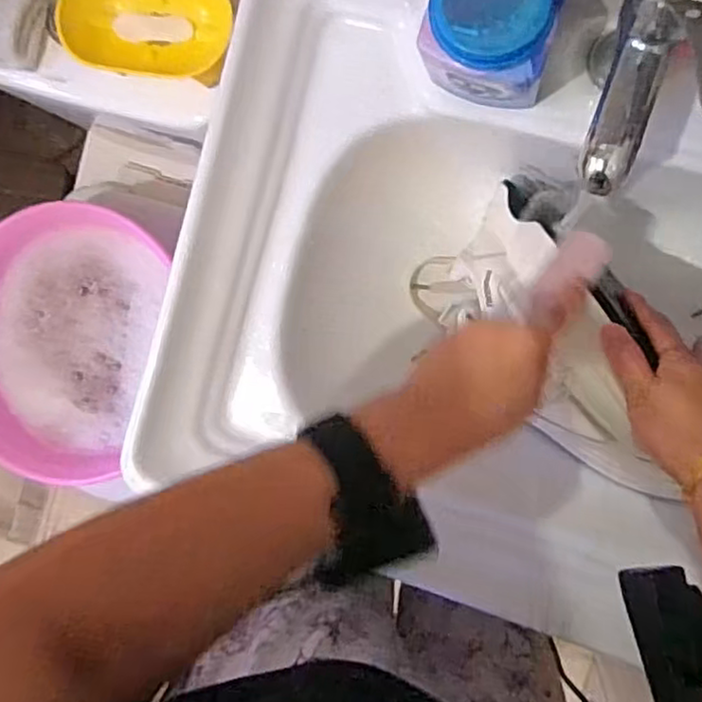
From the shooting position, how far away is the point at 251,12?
0.497m

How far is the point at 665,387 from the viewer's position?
1.348 feet

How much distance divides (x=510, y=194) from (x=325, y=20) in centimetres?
21.4

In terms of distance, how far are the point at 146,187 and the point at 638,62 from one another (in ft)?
2.547

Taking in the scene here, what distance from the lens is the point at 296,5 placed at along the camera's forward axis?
0.501 m

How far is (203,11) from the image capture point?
511 mm

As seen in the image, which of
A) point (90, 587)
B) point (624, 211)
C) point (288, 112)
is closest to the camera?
point (90, 587)

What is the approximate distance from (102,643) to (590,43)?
48.2cm

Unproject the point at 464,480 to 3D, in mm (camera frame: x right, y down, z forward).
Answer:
(90, 93, 536)

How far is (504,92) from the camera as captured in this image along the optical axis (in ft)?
1.426

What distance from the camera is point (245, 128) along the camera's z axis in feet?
1.727

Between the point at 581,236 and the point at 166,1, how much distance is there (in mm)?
401

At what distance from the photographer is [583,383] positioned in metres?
0.489

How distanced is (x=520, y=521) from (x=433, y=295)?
22.2cm

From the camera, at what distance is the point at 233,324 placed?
22.46 inches

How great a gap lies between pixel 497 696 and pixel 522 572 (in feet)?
0.381

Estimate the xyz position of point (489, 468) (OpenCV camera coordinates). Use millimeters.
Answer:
(111, 85, 543)

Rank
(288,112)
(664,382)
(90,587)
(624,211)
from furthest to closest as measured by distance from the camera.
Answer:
(624,211) → (288,112) → (664,382) → (90,587)

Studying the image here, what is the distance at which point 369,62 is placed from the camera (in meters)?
0.522

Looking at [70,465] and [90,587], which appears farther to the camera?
[70,465]

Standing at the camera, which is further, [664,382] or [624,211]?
[624,211]

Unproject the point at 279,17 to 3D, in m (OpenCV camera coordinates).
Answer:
(-0.057, -0.274, 0.503)

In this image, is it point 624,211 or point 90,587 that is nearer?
point 90,587
